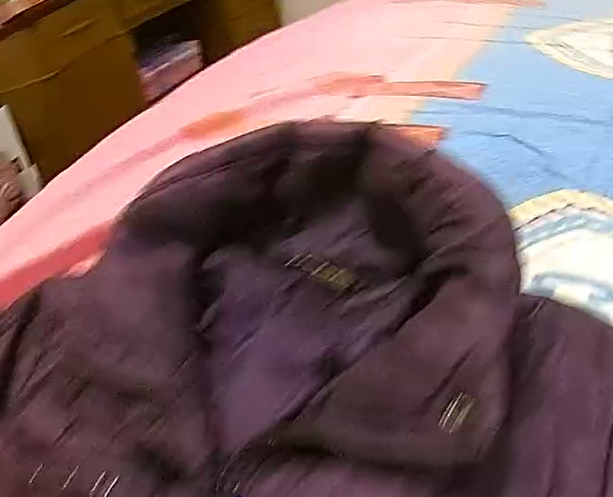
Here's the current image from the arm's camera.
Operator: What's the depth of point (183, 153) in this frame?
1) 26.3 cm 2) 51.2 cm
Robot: 2
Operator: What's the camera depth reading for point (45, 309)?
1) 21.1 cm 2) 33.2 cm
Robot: 2
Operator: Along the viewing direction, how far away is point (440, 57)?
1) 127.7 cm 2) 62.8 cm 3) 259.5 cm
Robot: 2
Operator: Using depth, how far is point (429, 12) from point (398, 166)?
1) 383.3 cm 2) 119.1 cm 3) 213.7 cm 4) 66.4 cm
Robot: 4
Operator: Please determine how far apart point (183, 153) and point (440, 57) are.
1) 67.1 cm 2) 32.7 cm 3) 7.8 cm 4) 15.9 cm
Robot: 2
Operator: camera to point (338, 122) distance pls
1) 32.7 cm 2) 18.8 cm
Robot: 1
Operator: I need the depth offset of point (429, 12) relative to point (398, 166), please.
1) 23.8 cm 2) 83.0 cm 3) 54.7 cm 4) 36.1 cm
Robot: 3
